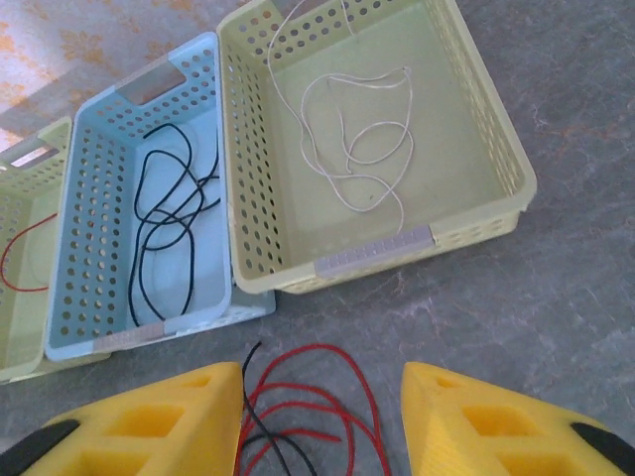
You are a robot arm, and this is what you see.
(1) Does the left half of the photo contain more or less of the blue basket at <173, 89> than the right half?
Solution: more
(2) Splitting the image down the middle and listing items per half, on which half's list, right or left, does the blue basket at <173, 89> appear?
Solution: left
